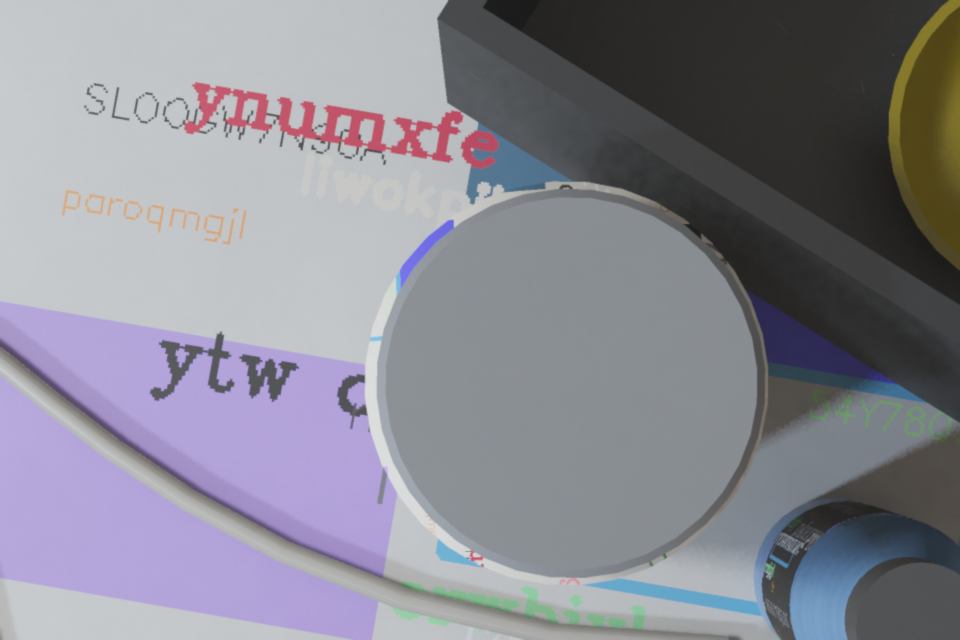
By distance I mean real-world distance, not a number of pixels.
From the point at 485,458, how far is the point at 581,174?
0.140m

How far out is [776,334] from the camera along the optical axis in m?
0.508

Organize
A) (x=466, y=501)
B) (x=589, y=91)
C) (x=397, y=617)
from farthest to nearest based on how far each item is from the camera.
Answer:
(x=397, y=617) > (x=589, y=91) > (x=466, y=501)

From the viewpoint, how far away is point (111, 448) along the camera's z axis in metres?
0.500

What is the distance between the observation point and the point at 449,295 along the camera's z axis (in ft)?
1.204

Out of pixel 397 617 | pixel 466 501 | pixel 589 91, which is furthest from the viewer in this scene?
pixel 397 617

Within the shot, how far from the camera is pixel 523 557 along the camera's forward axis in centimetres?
36.5

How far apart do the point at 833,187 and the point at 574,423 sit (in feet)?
0.564

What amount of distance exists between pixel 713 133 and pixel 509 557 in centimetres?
18.4

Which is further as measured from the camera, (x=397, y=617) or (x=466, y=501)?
(x=397, y=617)

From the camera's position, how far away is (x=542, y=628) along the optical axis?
0.499m

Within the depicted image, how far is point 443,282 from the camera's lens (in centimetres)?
36.7

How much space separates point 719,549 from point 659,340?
0.155 m

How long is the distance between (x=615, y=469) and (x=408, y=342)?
50 mm

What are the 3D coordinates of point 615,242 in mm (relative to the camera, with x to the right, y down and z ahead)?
(28, -16, 367)

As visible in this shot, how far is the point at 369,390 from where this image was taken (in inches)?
15.17

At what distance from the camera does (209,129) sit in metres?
0.510

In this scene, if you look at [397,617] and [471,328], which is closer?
[471,328]

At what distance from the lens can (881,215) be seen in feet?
1.659

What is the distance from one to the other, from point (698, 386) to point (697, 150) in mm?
55

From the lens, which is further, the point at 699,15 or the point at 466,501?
the point at 699,15

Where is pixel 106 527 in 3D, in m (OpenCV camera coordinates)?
(-0.106, 0.059, 0.506)

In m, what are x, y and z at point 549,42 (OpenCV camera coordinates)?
(0.020, -0.079, 0.507)
